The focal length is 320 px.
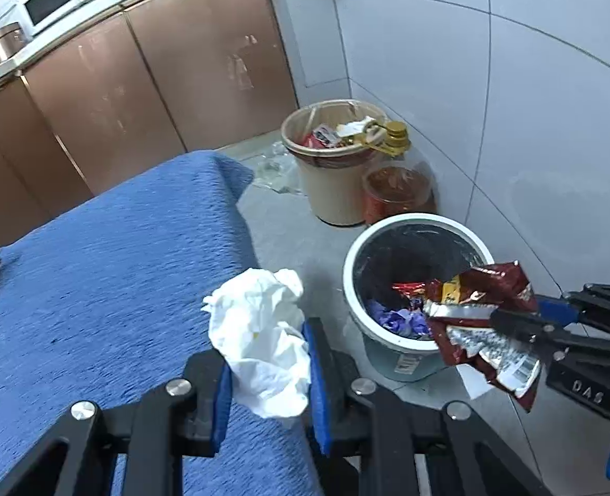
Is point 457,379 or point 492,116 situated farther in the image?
point 457,379

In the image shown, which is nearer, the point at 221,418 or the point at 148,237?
the point at 221,418

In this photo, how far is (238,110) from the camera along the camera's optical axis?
1064mm

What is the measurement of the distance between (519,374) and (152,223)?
14.42 inches

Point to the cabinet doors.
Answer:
[172, 70]

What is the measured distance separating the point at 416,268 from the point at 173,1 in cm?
101.9

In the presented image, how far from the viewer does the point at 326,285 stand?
800 mm

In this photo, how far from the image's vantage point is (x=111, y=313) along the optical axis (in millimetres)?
252

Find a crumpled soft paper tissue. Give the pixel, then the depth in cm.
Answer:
(266, 340), 10.0 cm

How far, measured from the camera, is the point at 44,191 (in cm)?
77.2

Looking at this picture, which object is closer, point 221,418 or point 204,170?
point 221,418

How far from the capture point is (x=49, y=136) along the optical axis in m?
0.83

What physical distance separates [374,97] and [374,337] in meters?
0.66

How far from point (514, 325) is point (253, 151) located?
1165mm

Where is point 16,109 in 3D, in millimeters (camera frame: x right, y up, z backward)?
(-925, 457, -642)

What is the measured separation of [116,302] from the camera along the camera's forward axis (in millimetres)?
260

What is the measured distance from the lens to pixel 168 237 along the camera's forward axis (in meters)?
0.30

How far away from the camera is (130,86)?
865 mm

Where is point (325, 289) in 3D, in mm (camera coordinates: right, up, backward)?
(51, -104, -794)
